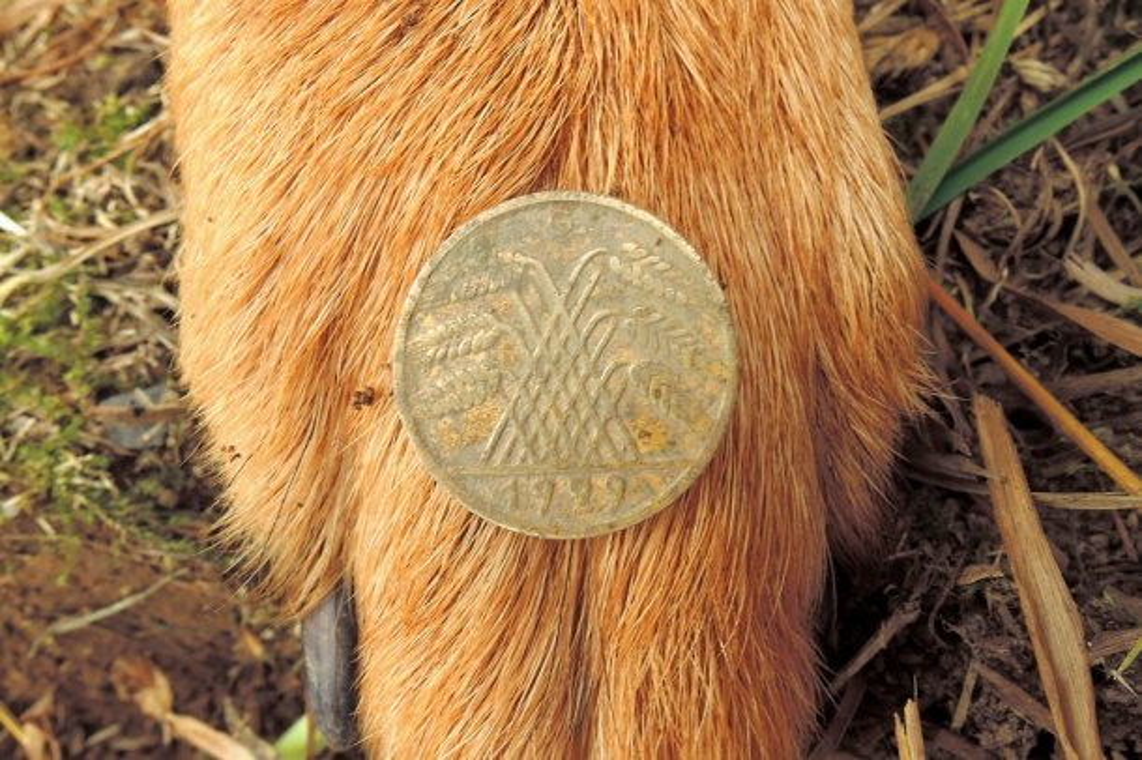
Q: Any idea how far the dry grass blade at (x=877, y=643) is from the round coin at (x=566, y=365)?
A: 3.6 cm
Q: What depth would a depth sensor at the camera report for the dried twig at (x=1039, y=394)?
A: 12.3 cm
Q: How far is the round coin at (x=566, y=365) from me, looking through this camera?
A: 9.9 cm
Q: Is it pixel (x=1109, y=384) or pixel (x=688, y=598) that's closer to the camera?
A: pixel (x=688, y=598)
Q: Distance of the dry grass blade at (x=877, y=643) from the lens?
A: 11.9 cm
